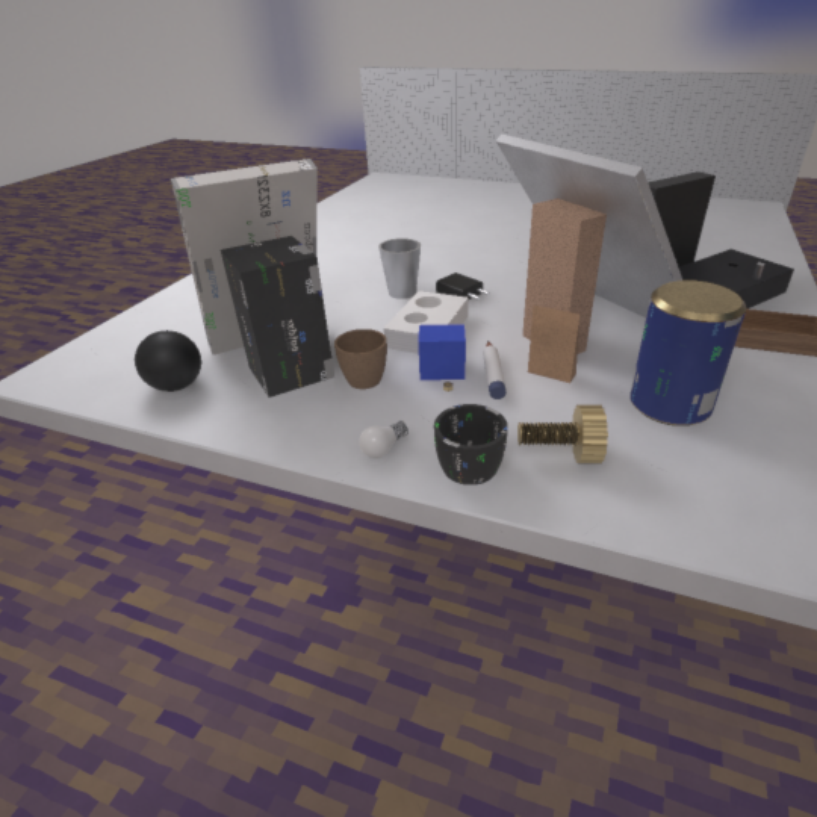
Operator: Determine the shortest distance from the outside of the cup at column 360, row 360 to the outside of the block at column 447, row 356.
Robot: 3.1 cm.
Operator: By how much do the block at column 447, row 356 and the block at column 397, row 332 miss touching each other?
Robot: 1.0 cm.
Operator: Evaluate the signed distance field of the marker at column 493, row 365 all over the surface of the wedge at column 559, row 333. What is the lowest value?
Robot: 2.8 cm.
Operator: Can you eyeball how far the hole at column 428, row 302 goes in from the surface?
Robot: 1.3 cm.
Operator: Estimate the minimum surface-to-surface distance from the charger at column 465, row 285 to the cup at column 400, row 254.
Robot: 2.4 cm.
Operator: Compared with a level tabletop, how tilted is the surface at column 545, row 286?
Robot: 90°.
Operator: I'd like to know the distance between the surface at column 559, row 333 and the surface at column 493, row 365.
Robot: 7.0 cm.
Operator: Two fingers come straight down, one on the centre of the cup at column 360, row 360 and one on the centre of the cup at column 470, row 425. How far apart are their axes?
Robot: 16.7 cm.
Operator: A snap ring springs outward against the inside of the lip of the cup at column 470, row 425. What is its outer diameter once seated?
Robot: 5.1 cm.
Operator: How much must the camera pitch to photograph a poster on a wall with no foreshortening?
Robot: 36°.
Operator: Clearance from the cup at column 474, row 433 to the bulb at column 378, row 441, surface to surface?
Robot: 3.2 cm.
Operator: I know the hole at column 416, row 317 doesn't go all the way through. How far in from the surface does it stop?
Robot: 1.2 cm.
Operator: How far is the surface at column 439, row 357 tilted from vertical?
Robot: 0°.
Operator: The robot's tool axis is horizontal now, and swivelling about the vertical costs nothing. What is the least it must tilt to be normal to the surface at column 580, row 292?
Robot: 0°.
